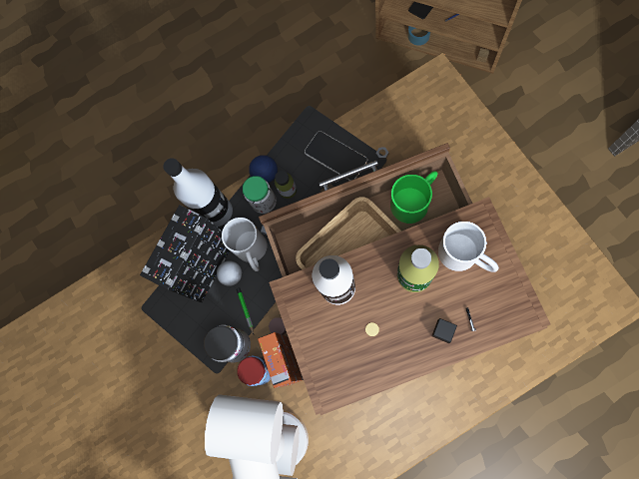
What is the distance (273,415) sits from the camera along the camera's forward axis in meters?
0.804

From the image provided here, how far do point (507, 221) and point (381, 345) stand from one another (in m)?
0.466

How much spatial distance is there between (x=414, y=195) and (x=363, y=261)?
0.215 metres

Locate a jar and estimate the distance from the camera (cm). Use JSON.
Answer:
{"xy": [227, 343], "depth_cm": 111.3}

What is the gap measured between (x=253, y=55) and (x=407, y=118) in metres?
1.321

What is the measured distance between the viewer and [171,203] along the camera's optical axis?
2.303 m

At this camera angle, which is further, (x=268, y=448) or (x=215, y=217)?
(x=215, y=217)

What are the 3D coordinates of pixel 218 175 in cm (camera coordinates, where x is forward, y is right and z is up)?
(231.1, -42.4, 26.9)

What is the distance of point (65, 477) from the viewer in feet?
3.958

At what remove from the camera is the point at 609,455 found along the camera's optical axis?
75.65 inches

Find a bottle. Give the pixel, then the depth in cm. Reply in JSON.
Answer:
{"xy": [285, 185], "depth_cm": 122.8}

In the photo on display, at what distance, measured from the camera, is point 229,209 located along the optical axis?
1277mm

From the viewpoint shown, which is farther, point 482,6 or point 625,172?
point 625,172

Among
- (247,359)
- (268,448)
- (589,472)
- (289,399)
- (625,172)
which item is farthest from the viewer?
(625,172)

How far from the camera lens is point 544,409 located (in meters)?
1.976

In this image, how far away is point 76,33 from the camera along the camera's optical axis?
2.543 meters

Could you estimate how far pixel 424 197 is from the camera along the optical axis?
3.724 feet

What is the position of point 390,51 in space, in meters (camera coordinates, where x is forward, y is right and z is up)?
(2.361, 0.305, 0.804)

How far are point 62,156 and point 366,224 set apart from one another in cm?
178.9

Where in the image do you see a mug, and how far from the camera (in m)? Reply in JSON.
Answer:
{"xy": [411, 197], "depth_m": 1.138}
